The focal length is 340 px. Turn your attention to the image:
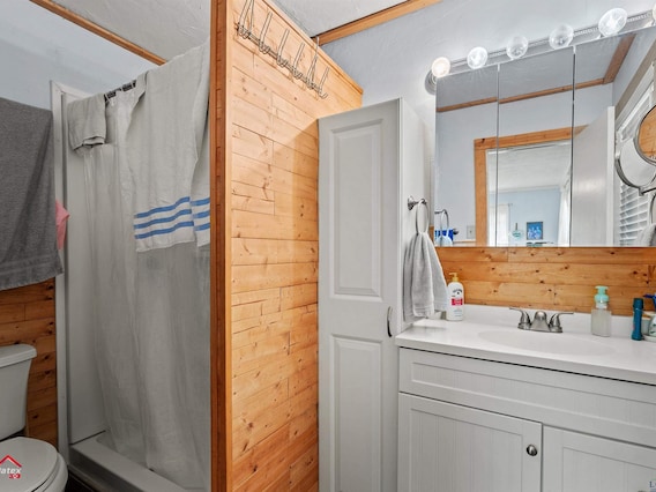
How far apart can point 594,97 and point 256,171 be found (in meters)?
1.44

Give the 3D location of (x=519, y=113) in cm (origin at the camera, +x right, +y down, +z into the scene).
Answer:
(89, -61, 155)

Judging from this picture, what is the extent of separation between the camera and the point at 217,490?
3.61 feet

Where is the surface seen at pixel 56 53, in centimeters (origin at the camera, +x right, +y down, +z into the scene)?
(-139, -98, 175)

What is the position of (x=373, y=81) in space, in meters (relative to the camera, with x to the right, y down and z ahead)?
(0.26, -0.95, 1.94)

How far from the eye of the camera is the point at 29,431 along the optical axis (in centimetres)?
172

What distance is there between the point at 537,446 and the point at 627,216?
98 centimetres

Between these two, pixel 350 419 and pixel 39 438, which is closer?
pixel 350 419

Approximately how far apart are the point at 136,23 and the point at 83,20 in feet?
0.90

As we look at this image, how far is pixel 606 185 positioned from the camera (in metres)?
1.39

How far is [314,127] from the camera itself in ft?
5.11

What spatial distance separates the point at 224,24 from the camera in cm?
109

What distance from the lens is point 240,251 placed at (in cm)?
114

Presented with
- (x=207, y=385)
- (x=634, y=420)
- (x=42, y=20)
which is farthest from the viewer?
(x=42, y=20)

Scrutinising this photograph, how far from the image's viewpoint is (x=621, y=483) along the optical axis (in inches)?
38.9

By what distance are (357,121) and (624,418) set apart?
138cm

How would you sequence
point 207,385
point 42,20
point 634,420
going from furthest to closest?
point 42,20
point 207,385
point 634,420

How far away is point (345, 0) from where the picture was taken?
174cm

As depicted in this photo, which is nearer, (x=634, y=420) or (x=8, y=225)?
(x=634, y=420)

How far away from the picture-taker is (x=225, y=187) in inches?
42.7

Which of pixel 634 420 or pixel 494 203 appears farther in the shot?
pixel 494 203

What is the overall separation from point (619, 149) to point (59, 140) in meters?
2.64

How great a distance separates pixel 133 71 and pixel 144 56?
114mm
